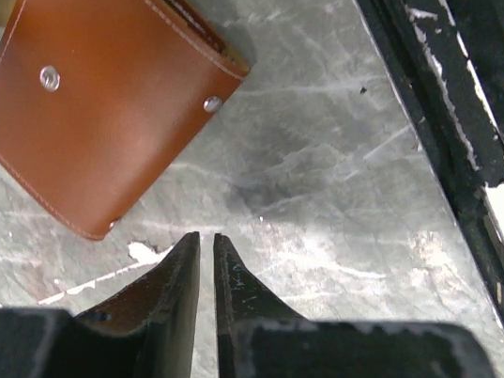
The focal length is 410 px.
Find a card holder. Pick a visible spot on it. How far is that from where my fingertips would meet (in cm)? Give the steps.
Where the fingertips would meet: pixel (206, 243), depth ~ 14.9 cm
Card holder: pixel (114, 75), depth ~ 14.3 cm
Forward = object depth - fingertip depth = 14.3 - 14.9 = -0.6 cm
Right of the fingertips ~ -3.2 cm
Down from the fingertips ~ -6.0 cm
Total distance = sqrt(forward**2 + right**2 + down**2) = sqrt((-0.6)**2 + (-3.2)**2 + (-6.0)**2) = 6.8 cm
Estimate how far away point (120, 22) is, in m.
0.134
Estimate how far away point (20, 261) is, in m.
0.229
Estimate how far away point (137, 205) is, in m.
0.184
